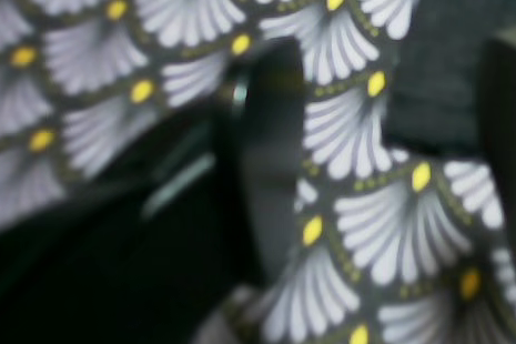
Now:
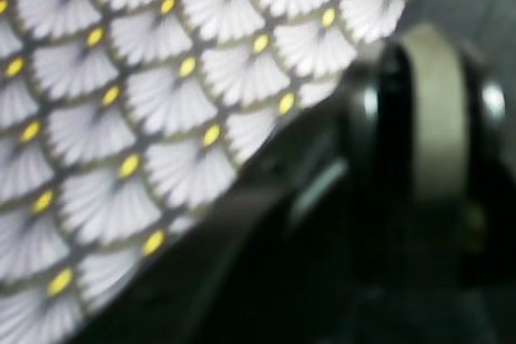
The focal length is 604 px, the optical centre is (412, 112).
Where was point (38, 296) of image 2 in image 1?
out of view
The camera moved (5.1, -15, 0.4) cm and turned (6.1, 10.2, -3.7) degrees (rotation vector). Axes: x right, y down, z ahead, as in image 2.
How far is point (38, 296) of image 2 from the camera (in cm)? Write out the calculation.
In image 1: out of view, so can't triangulate
Estimated depth ≈ 18.7 cm
